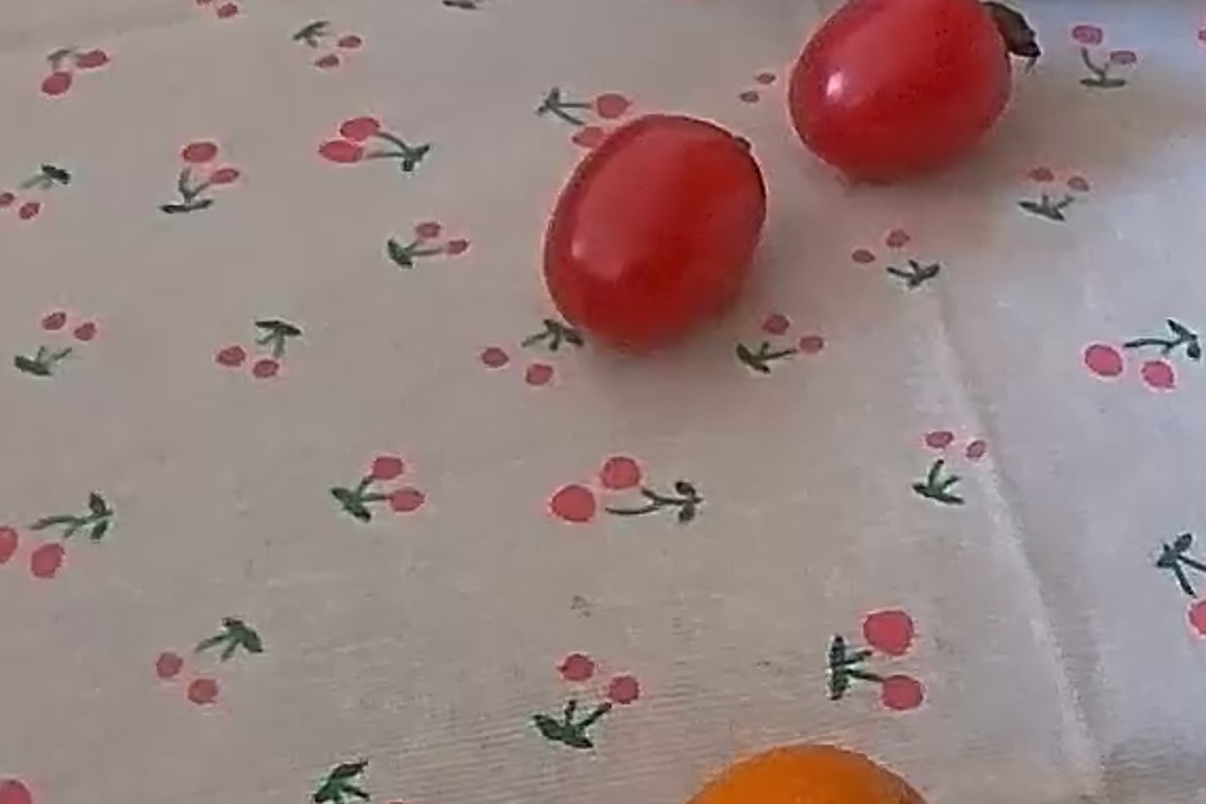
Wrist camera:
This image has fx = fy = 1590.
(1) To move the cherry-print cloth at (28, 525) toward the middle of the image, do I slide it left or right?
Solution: Right
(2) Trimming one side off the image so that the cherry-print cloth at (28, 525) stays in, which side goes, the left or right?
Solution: Right
